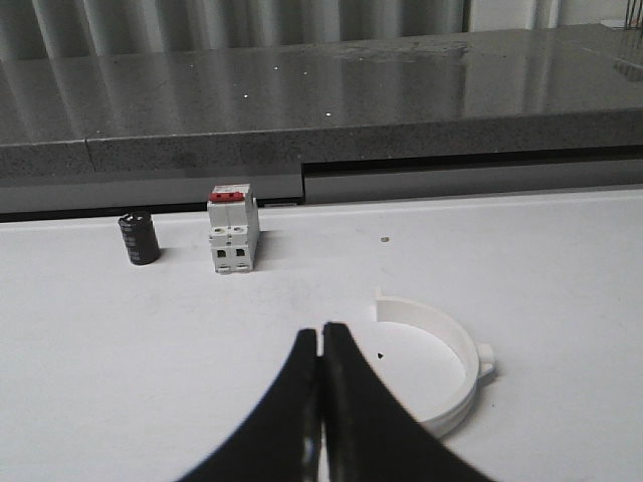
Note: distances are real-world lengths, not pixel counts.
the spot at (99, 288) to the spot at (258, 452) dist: 0.440 meters.
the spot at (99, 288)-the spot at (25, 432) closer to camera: The spot at (25, 432).
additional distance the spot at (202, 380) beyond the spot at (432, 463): 0.290 meters.
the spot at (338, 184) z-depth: 0.580 meters.
